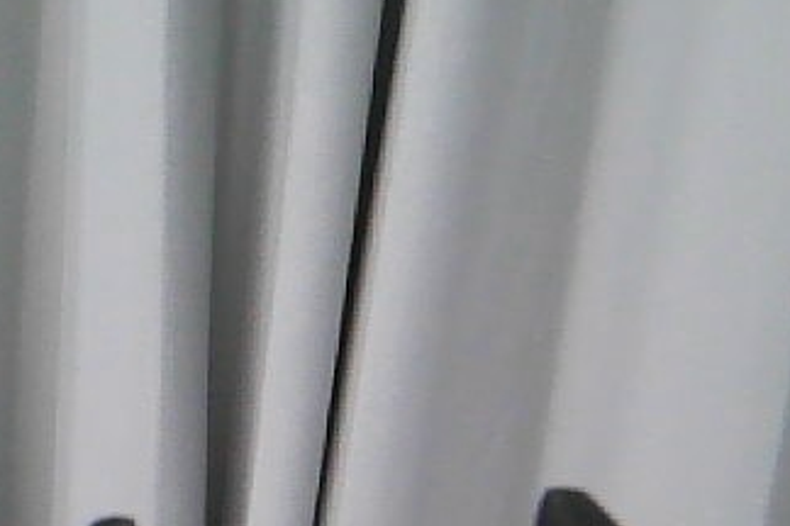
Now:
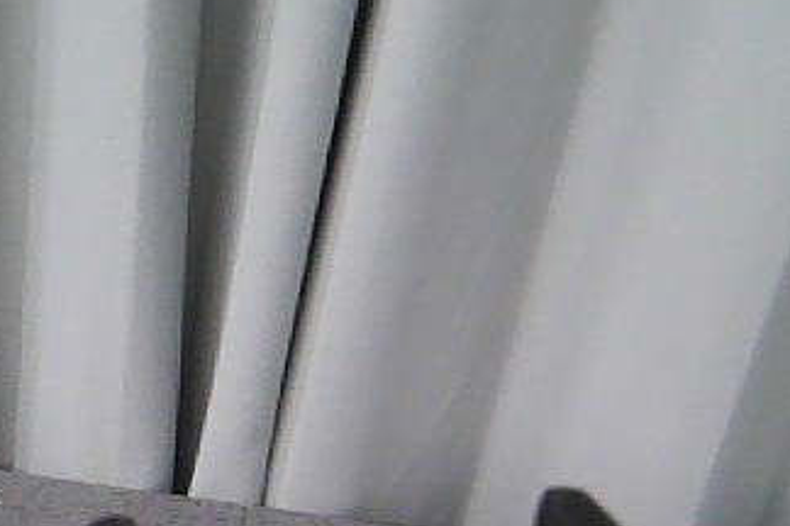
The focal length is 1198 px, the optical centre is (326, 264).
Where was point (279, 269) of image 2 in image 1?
[295, 479]
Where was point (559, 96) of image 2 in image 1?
[546, 298]
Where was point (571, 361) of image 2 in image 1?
out of view
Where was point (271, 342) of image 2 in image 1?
out of view
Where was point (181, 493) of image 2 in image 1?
out of view
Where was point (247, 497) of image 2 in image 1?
out of view
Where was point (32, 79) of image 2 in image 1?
[57, 315]
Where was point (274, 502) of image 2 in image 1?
out of view
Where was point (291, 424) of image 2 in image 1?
out of view
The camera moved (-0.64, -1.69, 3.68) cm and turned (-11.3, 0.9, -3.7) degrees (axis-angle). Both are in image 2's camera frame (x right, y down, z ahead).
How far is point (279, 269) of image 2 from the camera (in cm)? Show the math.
Same point in image 1: (295, 479)
Lens distortion: small
With the camera's turn undone = (295, 479) rotated by (11.3, -0.9, 3.7) degrees = (271, 238)
Disparity in y = 238 - 269 = -31 px
Pixels from centre = 238 - 264 = -26 px
Depth = (focal length × move down - pixels from centre × move ahead) / disparity = (1198 × (-1.69) - (-26) × 3.68) / (-31) = (-2024.62 - (-95.68)) / (-31) = -1928.94 / (-31) = 62.2 cm
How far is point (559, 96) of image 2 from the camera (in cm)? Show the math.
Same point in image 1: (546, 298)
Lens distortion: small
With the camera's turn undone = (546, 298) rotated by (11.3, -0.9, 3.7) degrees = (534, 74)
Disparity in x = 534 - 559 = -25 px
Pixels from centre = 534 - 326 = 208 px
Depth = (focal length × move right - pixels from centre × move ahead) / disparity = (1198 × (-0.64) - 208 × 3.68) / (-25) = (-766.72 - 765.44) / (-25) = -1532.16 / (-25) = 61.3 cm
